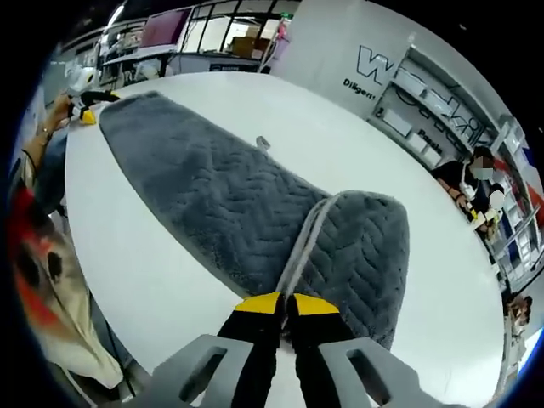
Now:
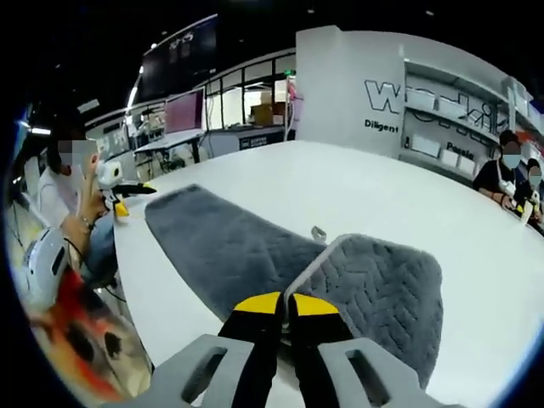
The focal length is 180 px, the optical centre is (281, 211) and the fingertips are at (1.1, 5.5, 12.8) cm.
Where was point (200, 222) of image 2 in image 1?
[152, 123]
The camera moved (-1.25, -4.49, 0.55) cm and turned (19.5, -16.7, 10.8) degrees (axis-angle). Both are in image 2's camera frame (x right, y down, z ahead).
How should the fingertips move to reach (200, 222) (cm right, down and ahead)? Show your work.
Same point in image 1: (152, 123)
Lens distortion: too large to triangulate
Depth by eye ≈ 32.2 cm
Right of the camera ≈ -15.7 cm
Down from the camera ≈ 2.1 cm
From the fingertips = (right, down, depth) − fingertips = (-15.7, 2.1, 32.2) − (1.1, 5.5, 12.8) = (-16.8, -3.4, 19.4) cm
Between the fingers? no
